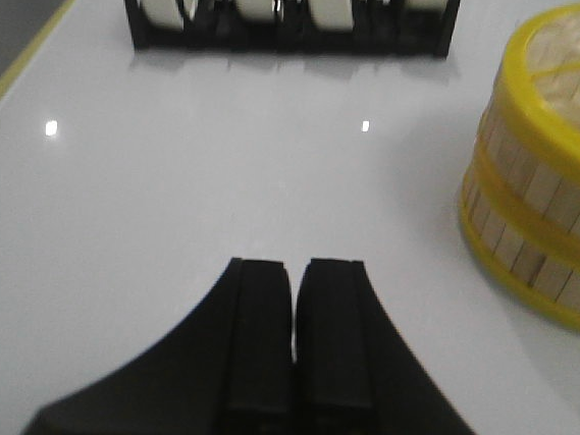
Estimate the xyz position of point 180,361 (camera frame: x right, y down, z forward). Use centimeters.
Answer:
(-1.7, 2.2, 7.9)

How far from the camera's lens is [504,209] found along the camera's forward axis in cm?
36.8

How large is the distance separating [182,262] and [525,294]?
267mm

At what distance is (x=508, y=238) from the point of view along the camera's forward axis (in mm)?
375

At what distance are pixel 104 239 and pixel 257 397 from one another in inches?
15.13

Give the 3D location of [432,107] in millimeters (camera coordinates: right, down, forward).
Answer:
(164, -127, 567)

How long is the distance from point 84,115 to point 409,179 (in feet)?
1.180

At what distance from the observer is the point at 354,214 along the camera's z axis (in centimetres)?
45.2

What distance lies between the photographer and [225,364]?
0.080m

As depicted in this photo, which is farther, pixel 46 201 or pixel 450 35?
pixel 450 35

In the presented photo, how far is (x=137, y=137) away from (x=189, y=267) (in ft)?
0.622

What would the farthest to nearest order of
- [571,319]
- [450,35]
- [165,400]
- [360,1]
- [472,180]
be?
[360,1] → [450,35] → [472,180] → [571,319] → [165,400]

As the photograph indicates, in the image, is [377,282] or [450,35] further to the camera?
[450,35]

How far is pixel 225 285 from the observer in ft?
0.340

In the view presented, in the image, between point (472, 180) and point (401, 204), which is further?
point (401, 204)

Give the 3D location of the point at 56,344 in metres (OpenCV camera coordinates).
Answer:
(-0.164, 0.089, 0.364)

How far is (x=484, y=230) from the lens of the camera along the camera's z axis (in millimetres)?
400

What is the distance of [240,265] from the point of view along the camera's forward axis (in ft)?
0.366

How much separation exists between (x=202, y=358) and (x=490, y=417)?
0.305 metres

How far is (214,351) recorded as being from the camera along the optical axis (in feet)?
0.270

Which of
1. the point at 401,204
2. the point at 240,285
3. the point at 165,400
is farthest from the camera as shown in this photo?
the point at 401,204

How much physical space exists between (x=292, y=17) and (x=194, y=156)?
262mm

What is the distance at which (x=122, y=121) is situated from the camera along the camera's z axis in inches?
21.52
